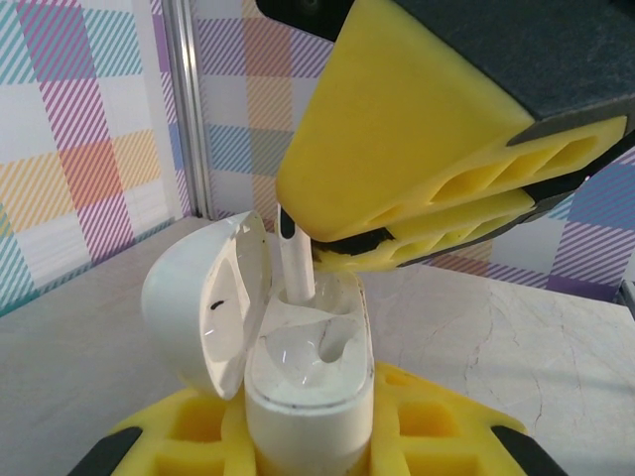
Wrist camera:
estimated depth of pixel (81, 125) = 558 millimetres
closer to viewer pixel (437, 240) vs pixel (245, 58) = pixel (437, 240)
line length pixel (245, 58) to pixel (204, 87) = 105 millimetres
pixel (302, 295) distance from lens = 78 millimetres
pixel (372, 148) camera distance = 61 millimetres
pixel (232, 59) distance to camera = 671 millimetres
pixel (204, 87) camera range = 715 millimetres
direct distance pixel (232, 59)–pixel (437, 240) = 676 millimetres
